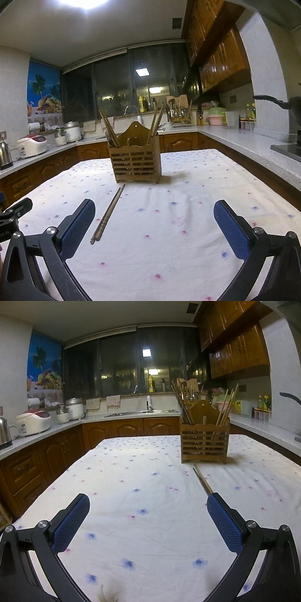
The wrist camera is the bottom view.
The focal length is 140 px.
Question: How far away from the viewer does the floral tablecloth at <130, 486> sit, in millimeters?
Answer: 305 millimeters.

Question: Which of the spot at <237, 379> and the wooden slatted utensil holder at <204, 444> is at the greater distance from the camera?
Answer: The spot at <237, 379>.

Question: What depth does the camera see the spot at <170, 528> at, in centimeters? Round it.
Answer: 19 centimeters.

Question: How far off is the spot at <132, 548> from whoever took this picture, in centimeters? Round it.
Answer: 16 centimeters.

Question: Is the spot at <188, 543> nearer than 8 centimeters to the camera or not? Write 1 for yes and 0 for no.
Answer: 0

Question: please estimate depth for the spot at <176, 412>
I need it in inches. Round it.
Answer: 57 inches.

